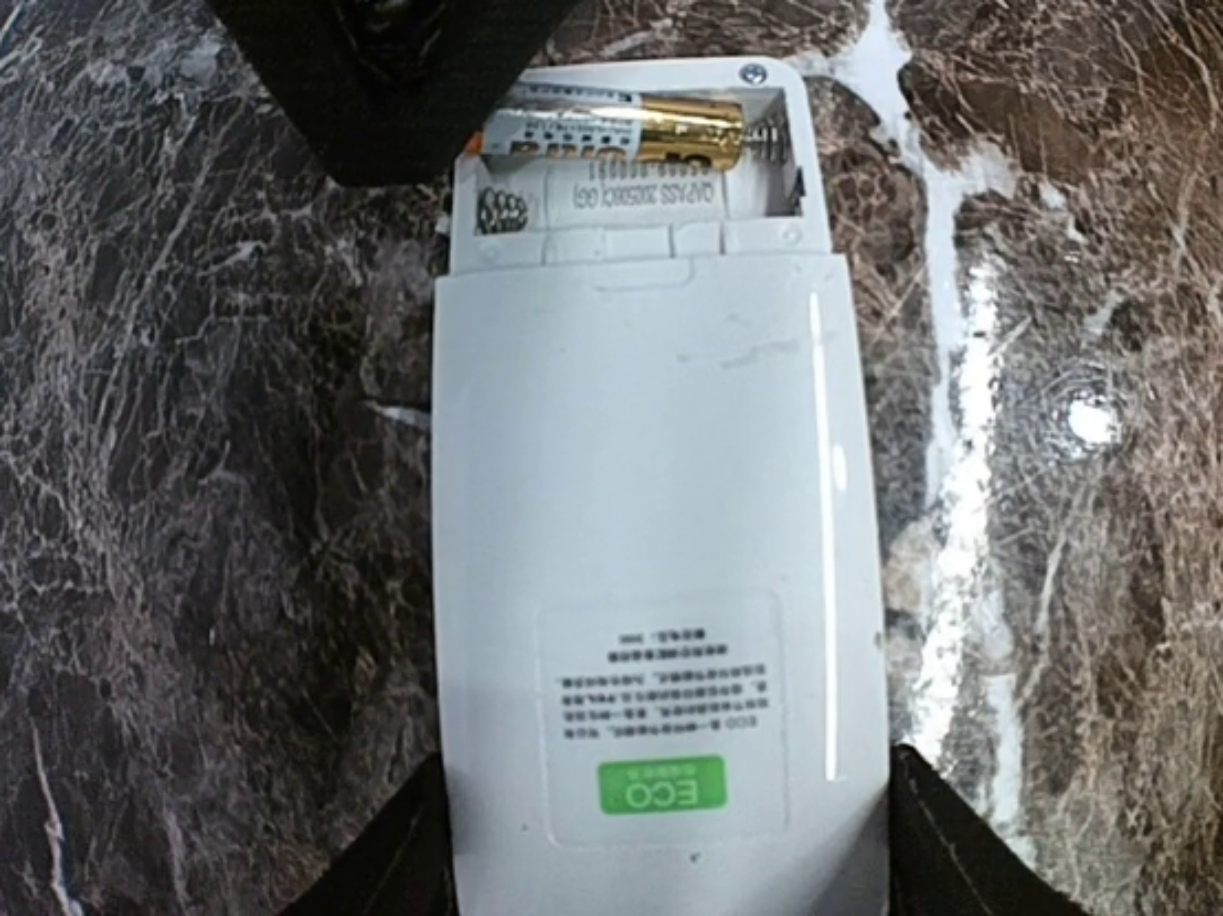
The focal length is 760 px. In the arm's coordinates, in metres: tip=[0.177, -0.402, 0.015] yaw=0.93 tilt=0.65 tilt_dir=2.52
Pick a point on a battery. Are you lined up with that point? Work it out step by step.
Battery: at (539, 120)
Spot straight below the gripper: (675, 790)
Error right in the image ≈ -0.017 m
Error up in the image ≈ 0.092 m
Image right, in the arm's axes = (cos(yaw), sin(yaw)) = (cos(0.93), sin(0.93)) = (0.598, 0.802)
Image up, in the arm's axes = (-sin(yaw), cos(yaw)) = (-0.802, 0.598)
Move = error right × image right + error up × image up = -0.017 × (0.598, 0.802) + 0.092 × (-0.802, 0.598) = (-0.084, 0.041) m
Goal = tip + move = (0.177, -0.402) + (-0.084, 0.041) = (0.093, -0.361) m
Distance to move = √((-0.084)² + 0.041²) = 0.093 m
Lined up (within 0.02 m)? 0.093 ≥ 0.02, so no
